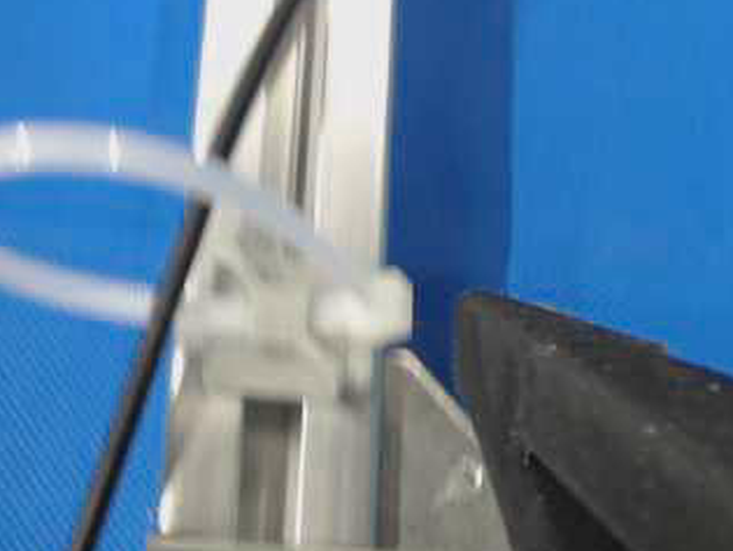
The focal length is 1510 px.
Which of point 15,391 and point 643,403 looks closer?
point 643,403

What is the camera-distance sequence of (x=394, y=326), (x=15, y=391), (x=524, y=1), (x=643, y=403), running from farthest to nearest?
1. (x=524, y=1)
2. (x=15, y=391)
3. (x=394, y=326)
4. (x=643, y=403)

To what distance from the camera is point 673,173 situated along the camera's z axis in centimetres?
26.1

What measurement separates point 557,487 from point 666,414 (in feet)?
0.101

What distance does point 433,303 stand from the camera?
0.248 metres

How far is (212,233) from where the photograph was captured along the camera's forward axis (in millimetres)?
219

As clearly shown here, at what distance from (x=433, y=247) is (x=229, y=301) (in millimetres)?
52

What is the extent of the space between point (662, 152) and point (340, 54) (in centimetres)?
6.2

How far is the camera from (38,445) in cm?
23.4

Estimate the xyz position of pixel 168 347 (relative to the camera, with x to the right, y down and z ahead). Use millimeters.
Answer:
(-32, 12, 241)

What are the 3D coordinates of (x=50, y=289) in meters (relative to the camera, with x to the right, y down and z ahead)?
(-0.043, 0.002, 0.201)

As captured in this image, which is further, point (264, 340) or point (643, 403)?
point (264, 340)

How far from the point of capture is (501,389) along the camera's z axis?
0.145 m

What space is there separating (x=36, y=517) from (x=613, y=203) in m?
0.108

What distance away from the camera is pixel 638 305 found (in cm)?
25.0

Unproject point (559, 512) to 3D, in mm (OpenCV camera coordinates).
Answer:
(17, 21, 135)

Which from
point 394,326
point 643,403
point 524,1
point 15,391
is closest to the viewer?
point 643,403

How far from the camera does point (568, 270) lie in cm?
25.2

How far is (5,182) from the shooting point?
0.825 feet

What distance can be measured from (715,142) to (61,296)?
120mm

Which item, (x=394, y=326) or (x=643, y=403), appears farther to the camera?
(x=394, y=326)

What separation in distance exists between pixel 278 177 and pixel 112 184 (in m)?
0.040

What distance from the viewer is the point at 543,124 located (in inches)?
10.36
